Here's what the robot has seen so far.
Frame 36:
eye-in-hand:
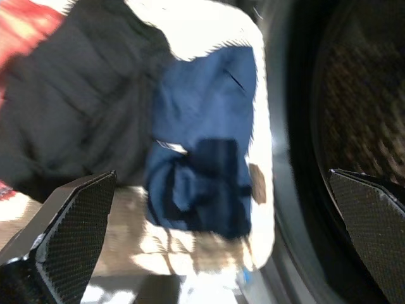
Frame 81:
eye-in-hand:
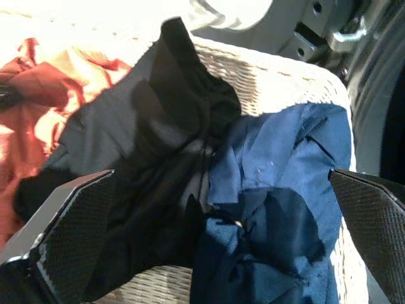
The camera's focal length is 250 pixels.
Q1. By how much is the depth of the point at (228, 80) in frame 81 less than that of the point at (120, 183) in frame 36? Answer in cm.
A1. 4.3

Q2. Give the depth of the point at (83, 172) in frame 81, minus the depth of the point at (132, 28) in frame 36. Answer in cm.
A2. -6.7

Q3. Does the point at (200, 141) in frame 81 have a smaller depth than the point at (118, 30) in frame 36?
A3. Yes.

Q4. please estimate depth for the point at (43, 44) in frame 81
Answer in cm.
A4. 29.3

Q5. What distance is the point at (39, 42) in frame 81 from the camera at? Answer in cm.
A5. 29.1

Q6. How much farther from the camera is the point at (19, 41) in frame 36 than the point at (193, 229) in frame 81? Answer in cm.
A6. 5.1

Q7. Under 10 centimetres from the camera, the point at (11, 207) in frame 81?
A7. No.

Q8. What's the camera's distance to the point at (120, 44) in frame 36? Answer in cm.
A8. 29.1

